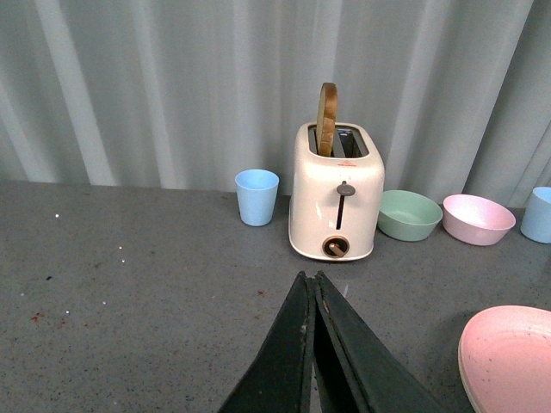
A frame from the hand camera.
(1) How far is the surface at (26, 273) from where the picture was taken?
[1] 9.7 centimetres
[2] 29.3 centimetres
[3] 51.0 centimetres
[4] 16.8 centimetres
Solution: [3] 51.0 centimetres
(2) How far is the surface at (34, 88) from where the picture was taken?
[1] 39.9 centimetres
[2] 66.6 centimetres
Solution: [2] 66.6 centimetres
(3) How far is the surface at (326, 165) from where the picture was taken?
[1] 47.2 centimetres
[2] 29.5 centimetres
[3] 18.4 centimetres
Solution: [1] 47.2 centimetres
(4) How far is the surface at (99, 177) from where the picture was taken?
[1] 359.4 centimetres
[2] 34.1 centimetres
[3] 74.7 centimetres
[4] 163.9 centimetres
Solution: [3] 74.7 centimetres
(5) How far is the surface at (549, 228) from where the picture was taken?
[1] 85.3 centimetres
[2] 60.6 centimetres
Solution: [2] 60.6 centimetres
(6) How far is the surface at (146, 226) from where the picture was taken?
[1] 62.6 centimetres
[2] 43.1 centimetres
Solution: [1] 62.6 centimetres
